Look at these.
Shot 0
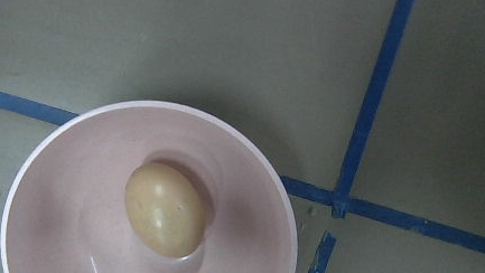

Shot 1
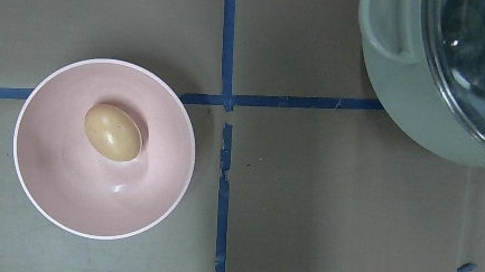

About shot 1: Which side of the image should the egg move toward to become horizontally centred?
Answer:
right
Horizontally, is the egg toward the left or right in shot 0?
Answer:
left
